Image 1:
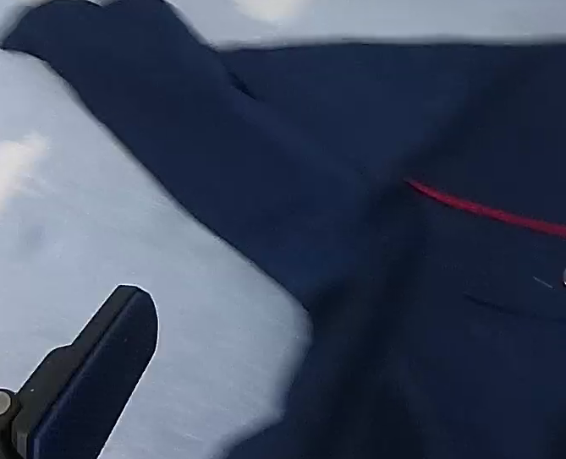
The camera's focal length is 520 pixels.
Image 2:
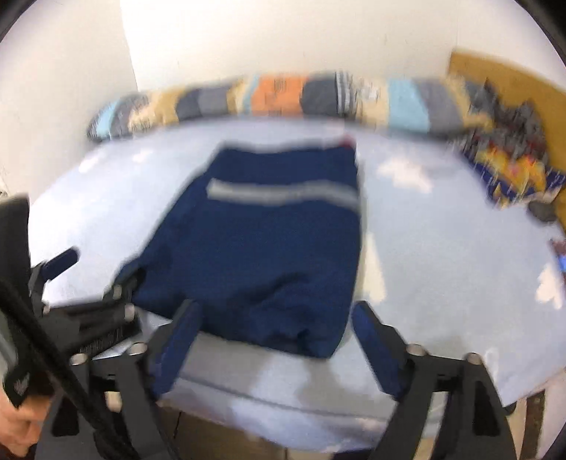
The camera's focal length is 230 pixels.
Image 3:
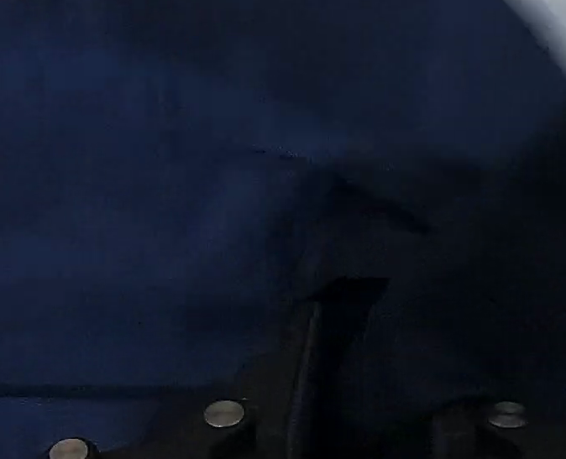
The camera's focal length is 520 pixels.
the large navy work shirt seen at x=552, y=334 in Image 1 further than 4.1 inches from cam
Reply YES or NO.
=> YES.
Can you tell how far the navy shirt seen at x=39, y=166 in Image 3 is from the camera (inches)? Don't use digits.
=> Six inches.
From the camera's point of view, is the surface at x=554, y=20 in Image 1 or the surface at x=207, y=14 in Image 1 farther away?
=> The surface at x=207, y=14 in Image 1.
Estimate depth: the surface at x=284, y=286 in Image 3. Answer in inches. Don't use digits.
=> Five inches.
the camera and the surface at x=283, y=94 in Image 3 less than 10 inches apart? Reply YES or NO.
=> YES.
